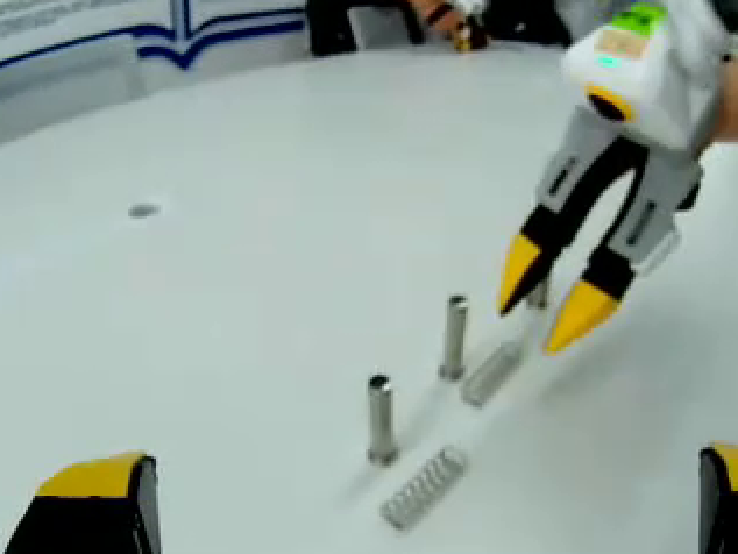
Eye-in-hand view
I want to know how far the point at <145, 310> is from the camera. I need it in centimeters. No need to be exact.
Approximately 37 centimeters.
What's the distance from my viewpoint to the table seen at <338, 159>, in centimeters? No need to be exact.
About 62 centimeters.
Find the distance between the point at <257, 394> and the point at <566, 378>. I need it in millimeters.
I'd say 198 millimeters.
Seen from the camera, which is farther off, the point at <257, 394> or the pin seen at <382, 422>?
The point at <257, 394>, by depth.
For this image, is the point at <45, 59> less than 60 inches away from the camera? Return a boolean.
True
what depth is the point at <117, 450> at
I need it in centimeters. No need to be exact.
Looks like 25 centimeters.
